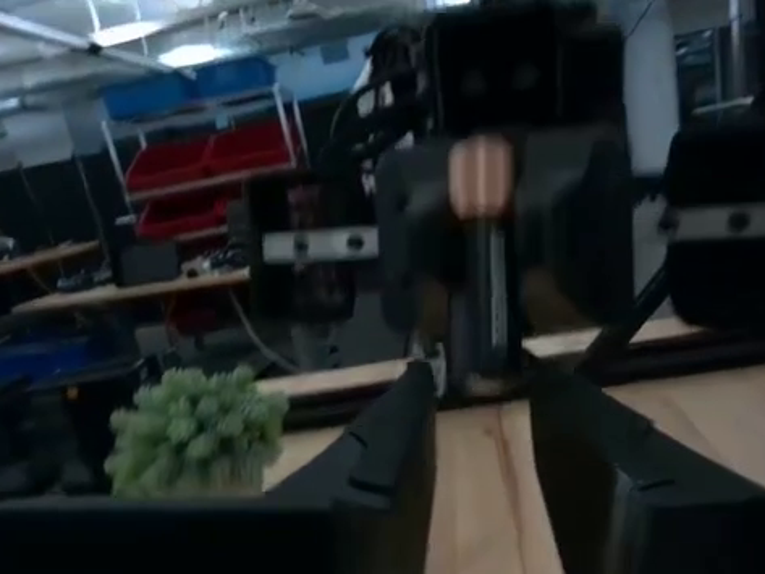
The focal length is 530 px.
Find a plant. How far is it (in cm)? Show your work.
Position in the image: (199, 430)
Edges: (116, 434), (282, 429)
Size in the image = √((282 - 116)² + (434 - 429)²) = 166 px
True size ≈ 13.8 cm
Depth = focal length × true size / size in the image = 530 × 13.8 / 166 = 44.1 cm
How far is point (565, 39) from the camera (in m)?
0.178
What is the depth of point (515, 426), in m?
0.560
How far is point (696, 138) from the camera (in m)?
0.164
